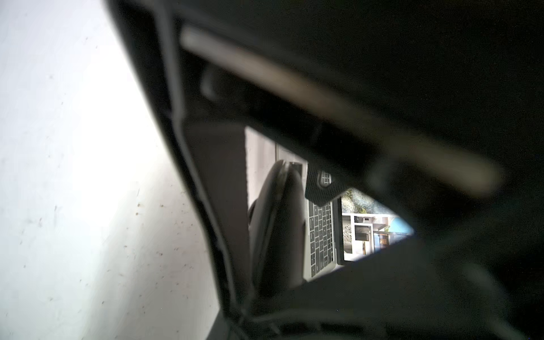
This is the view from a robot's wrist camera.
For pixel column 140, row 263 and pixel column 280, row 307, which is farther from the camera?
Answer: pixel column 140, row 263
For this image, determine the depth of pixel column 75, row 65. Measure in inches.
Answer: about 4.7 inches
please estimate depth for pixel column 54, row 234
Measure in inches.
Answer: about 4.4 inches
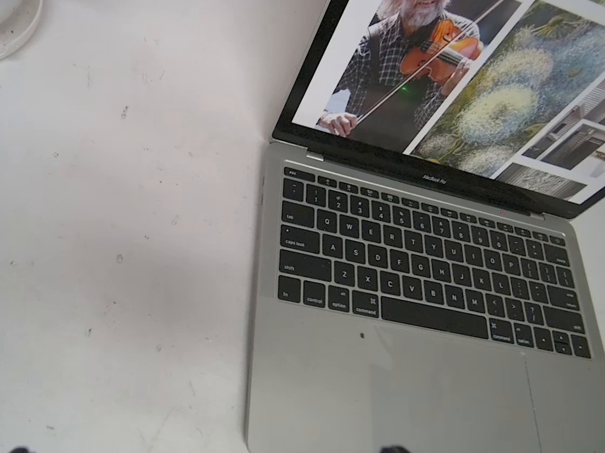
For pixel column 247, row 196 and pixel column 585, row 151, which is farther from the camera?
Answer: pixel column 585, row 151
For this image, determine the depth of pixel column 513, row 122. Measure in inches.
Answer: about 12.8 inches
please estimate depth for pixel column 345, row 136
Measure in inches.
Answer: about 12.2 inches
